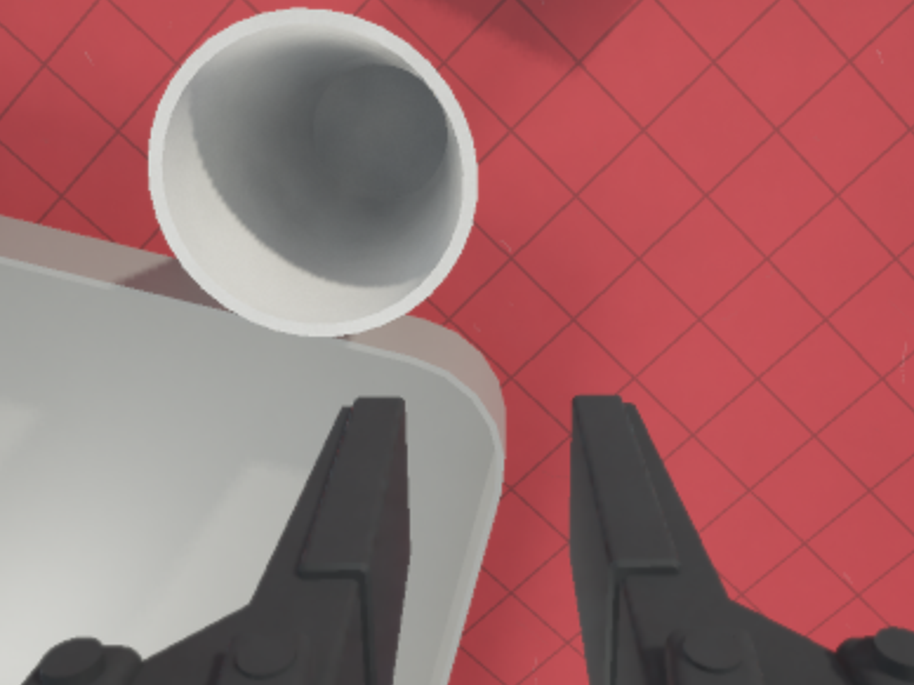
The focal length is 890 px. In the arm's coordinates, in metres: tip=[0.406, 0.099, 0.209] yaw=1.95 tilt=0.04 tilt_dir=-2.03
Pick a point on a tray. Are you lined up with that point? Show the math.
Tray: at (45, 490)
Going straight down, the gripper lands at: (503, 220)
Gap right in the picture ≈ -0.167 m
Gap up in the picture ≈ -0.100 m
Picture right, in the arm's axes = (cos(yaw), sin(yaw)) = (cos(1.95), sin(1.95)) = (-0.370, 0.929)
Picture up, in the arm's axes = (-sin(yaw), cos(yaw)) = (-0.929, -0.370)
Move = gap right · picture right + gap up · picture up = -0.167 · (-0.370, 0.929) + (-0.100) · (-0.929, -0.370) = (0.155, -0.118) m
Target = tip + move = (0.406, 0.099) + (0.155, -0.118) = (0.561, -0.019) m
Length of the move = √(0.155² + (-0.118)²) = 0.195 m
Lined up (within 0.02 m)? 0.195 ≥ 0.02, so no
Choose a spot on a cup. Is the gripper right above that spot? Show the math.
Cup: at (312, 173)
Going straight down, the gripper lands at: (503, 220)
Gap right in the picture ≈ -0.059 m
Gap up in the picture ≈ 0.018 m
Picture right, in the arm's axes = (cos(yaw), sin(yaw)) = (cos(1.95), sin(1.95)) = (-0.370, 0.929)
Picture up, in the arm's axes = (-sin(yaw), cos(yaw)) = (-0.929, -0.370)
Move = gap right · picture right + gap up · picture up = -0.059 · (-0.370, 0.929) + 0.018 · (-0.929, -0.370) = (0.005, -0.061) m
Target = tip + move = (0.406, 0.099) + (0.005, -0.061) = (0.411, 0.038) m
Length of the move = √(0.005² + (-0.061)²) = 0.061 m
Lined up (within 0.02 m)? 0.061 ≥ 0.02, so no
